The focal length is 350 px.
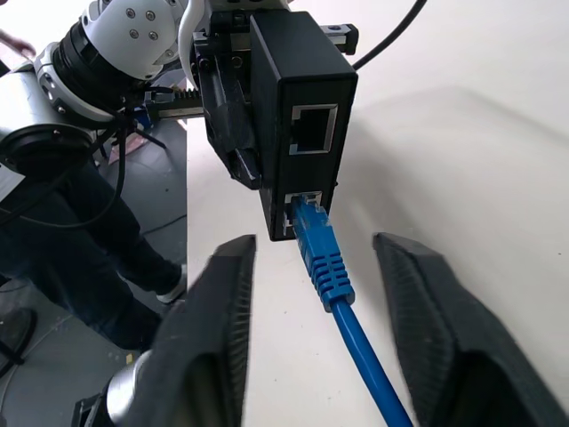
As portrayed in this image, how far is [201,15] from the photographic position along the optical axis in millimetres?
139

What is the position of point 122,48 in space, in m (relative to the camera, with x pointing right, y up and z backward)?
(-0.091, 0.095, -0.201)

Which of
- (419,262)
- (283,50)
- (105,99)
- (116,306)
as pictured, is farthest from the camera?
(116,306)

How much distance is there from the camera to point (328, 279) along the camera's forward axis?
0.352 feet

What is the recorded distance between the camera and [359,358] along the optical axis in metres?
0.093

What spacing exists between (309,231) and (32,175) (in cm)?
23.2

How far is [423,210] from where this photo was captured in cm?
21.7

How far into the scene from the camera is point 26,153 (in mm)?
230

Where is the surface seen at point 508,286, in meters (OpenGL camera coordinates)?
(0.111, -0.035, -0.168)

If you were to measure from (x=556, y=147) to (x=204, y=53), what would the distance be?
208 mm

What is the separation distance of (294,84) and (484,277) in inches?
5.68

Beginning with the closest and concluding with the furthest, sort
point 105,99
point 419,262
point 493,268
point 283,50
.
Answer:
point 419,262
point 283,50
point 493,268
point 105,99

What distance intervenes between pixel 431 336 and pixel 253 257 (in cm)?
4.6

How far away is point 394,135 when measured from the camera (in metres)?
0.270

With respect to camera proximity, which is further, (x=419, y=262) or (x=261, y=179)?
(x=261, y=179)

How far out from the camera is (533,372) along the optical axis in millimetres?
58

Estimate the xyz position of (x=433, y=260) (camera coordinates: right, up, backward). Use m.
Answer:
(0.033, -0.010, -0.075)

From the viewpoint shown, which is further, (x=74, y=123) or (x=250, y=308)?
(x=74, y=123)

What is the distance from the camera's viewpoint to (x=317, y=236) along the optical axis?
0.115 meters

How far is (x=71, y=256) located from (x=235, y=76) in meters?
0.789

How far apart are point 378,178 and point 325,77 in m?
0.162

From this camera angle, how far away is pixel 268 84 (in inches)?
4.21

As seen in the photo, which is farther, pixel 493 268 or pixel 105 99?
pixel 105 99
